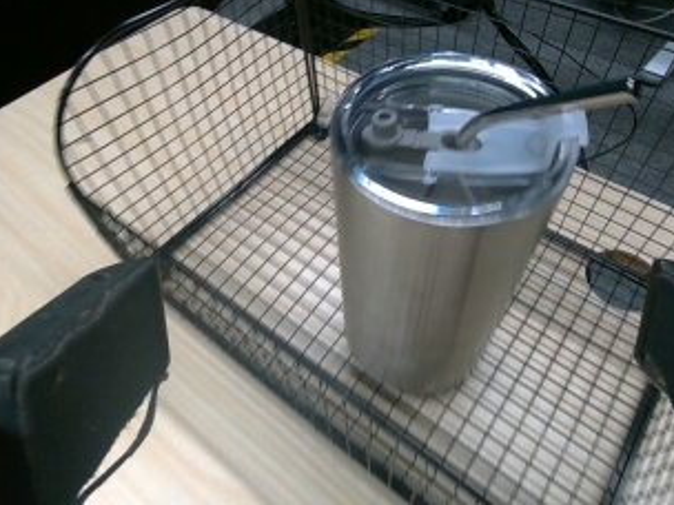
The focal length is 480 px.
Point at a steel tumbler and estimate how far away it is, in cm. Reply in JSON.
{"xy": [442, 249], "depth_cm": 17.1}
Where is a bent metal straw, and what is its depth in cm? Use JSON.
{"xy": [539, 105], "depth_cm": 15.3}
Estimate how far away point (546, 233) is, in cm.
34.8
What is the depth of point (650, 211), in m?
0.360
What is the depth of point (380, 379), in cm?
27.7
